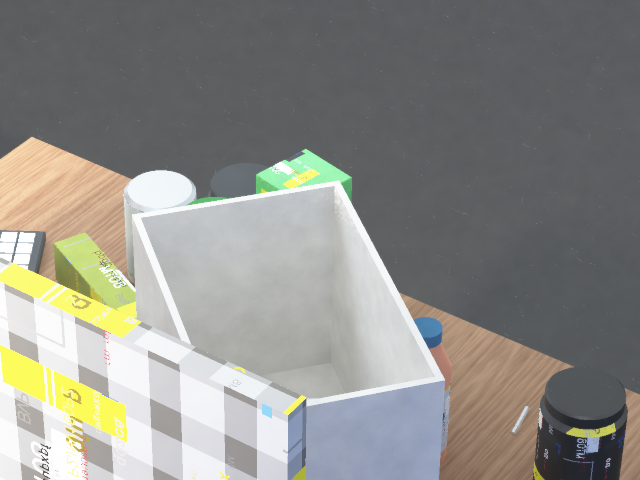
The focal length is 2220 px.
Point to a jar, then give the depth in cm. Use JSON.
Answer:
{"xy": [581, 426], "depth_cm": 196.9}

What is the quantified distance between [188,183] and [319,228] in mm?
217

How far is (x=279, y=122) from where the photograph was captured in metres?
3.954

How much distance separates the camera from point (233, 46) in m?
4.156

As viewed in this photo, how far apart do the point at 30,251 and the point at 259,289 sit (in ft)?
1.045

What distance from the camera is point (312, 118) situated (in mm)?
3966

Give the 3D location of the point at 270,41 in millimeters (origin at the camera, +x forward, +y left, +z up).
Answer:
(4172, 93, 374)

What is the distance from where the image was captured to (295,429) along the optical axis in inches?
53.83

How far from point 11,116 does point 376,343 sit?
2.045m

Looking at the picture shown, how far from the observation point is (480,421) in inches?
84.60

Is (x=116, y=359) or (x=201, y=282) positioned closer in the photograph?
(x=116, y=359)

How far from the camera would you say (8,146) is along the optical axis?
3882 mm

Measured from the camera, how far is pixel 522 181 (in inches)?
150.35

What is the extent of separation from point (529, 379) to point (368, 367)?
0.208 m

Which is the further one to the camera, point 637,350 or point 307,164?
point 637,350

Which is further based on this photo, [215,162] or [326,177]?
[215,162]

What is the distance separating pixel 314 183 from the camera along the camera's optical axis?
213.7 centimetres

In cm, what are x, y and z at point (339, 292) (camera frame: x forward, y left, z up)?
(213.1, -1.9, -5.0)
